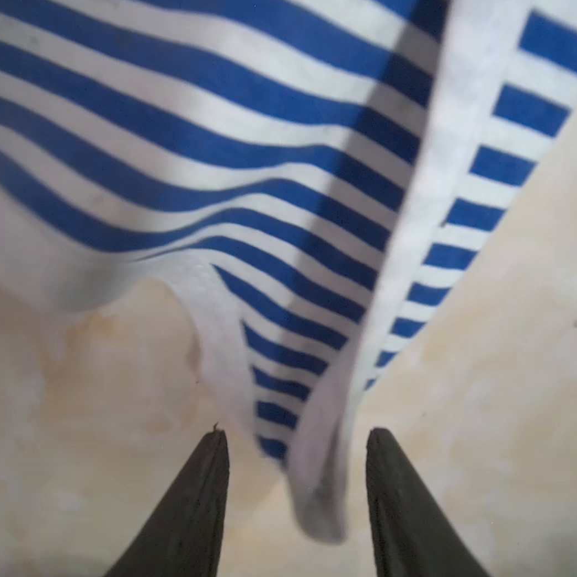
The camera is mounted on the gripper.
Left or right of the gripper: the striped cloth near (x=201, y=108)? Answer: left
